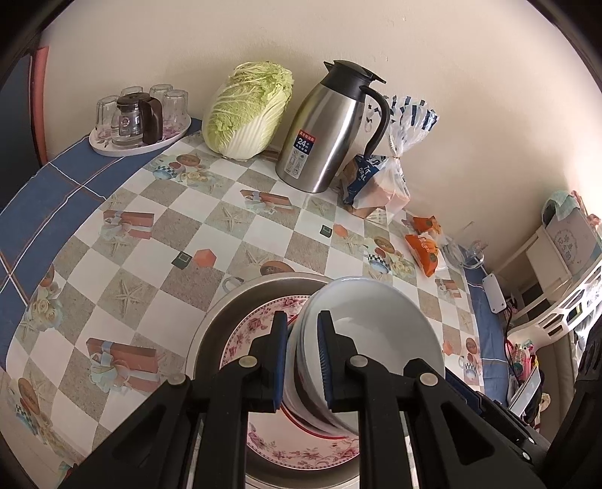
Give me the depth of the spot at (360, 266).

15.3 in.

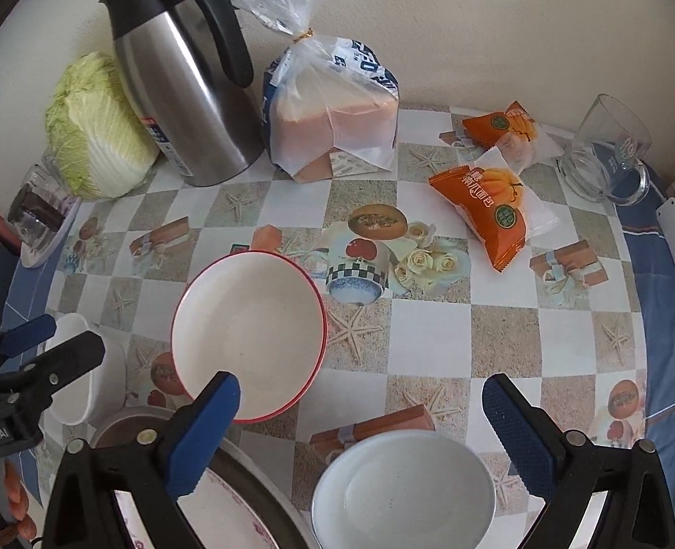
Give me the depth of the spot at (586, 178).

9.5 in.

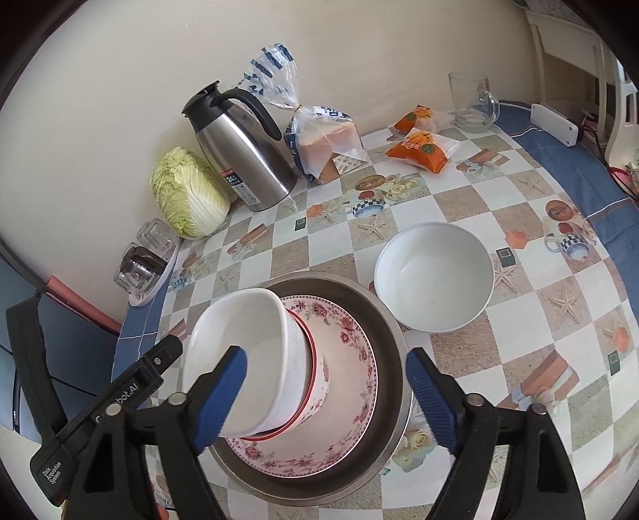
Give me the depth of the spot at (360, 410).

7.2 in.

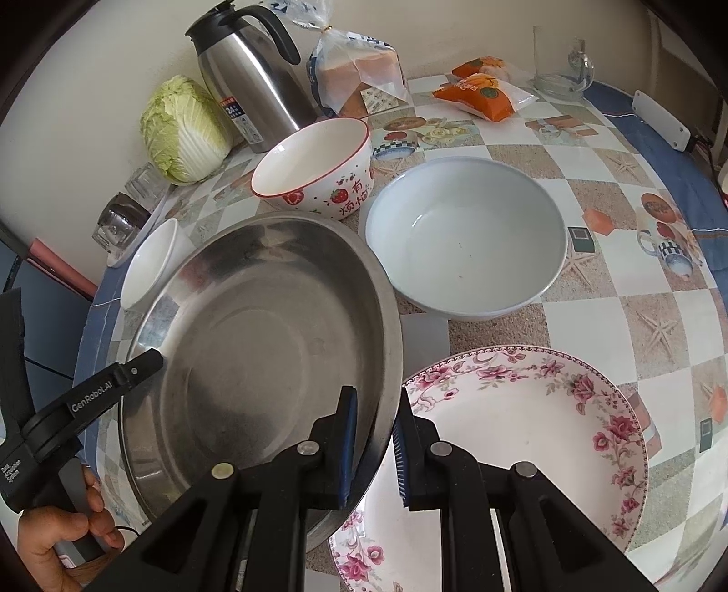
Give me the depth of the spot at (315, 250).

6.9 in.

